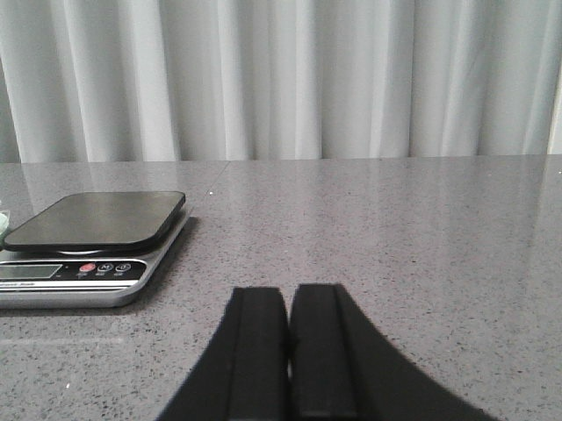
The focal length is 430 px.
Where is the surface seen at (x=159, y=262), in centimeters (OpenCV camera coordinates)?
(-10.0, 5.3, 36.6)

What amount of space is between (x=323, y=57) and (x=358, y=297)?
1.721 feet

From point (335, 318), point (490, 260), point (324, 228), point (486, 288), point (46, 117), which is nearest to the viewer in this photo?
point (335, 318)

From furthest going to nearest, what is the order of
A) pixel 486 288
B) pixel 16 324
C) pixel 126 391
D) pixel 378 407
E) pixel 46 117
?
1. pixel 46 117
2. pixel 486 288
3. pixel 16 324
4. pixel 126 391
5. pixel 378 407

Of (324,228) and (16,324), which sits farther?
(324,228)

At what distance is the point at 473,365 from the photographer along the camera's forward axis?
0.262m

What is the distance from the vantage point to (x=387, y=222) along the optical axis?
486 mm

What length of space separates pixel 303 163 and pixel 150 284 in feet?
1.458

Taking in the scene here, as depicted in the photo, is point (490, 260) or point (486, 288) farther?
point (490, 260)

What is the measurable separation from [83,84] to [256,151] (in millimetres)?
327

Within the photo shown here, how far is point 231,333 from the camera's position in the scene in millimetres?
90

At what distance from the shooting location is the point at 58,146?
837mm

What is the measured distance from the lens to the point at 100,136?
2.659 feet

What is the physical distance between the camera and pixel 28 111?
2.627 feet

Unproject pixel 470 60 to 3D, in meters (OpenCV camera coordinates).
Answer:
(0.319, -0.233, 0.725)

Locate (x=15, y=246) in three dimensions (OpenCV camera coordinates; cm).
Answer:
(-22.2, 3.9, 36.8)

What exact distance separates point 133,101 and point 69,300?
568mm

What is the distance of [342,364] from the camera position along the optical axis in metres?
0.083

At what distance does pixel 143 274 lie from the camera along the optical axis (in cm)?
33.7

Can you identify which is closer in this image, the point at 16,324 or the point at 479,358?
the point at 479,358

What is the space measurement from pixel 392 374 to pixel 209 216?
0.458 meters

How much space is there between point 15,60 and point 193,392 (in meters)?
0.871

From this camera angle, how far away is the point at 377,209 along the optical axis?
1.732 feet
